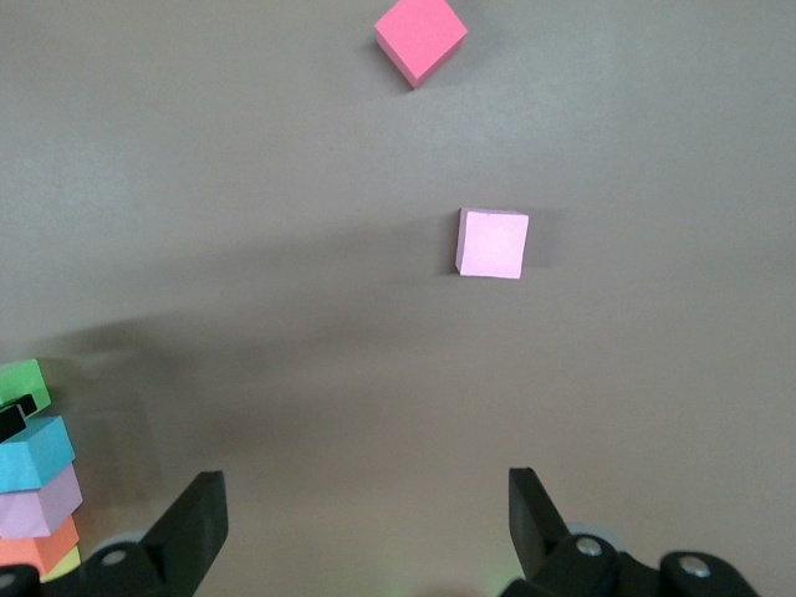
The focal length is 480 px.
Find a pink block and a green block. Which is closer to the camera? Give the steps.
Pink block: at (490, 249), depth ~ 46.6 cm
Green block: at (20, 378), depth ~ 54.0 cm
Comparison: 46.6 < 54.0
Closer to the camera: pink block
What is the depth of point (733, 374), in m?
0.56
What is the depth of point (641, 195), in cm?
50.6
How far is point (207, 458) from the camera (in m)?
0.61
